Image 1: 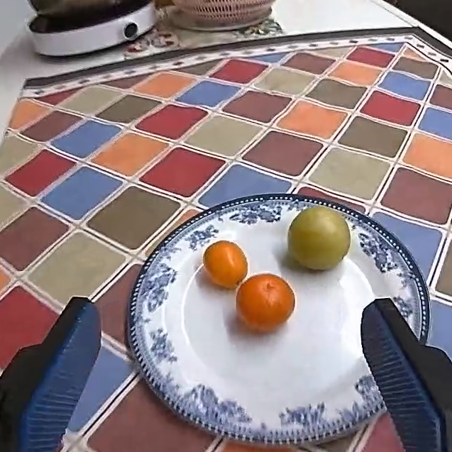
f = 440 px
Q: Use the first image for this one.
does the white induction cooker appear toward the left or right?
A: left
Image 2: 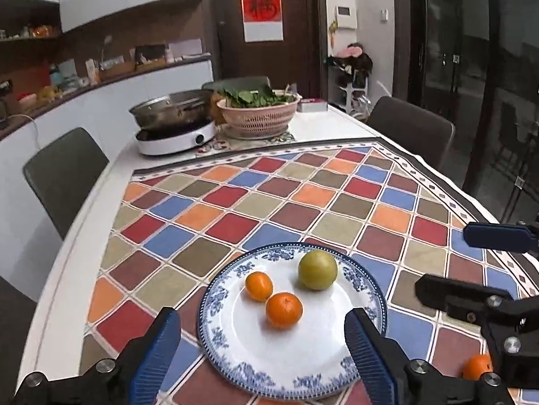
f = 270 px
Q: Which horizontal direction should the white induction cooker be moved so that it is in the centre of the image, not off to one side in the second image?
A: right
